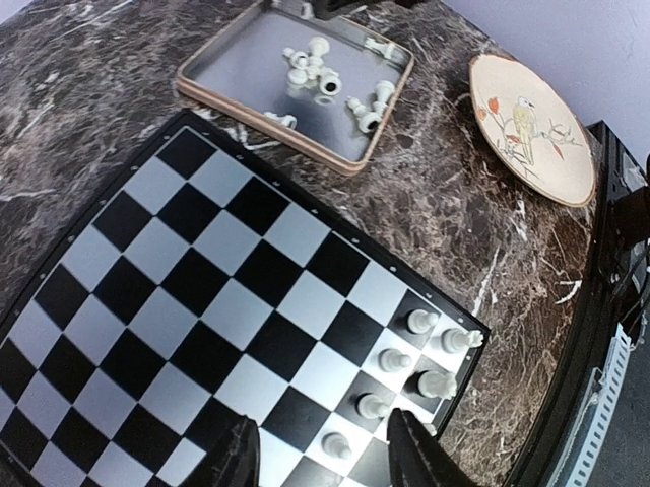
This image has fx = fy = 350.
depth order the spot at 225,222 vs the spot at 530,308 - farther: spot at 530,308
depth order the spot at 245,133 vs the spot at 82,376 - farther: spot at 245,133
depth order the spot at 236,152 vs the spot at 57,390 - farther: spot at 236,152
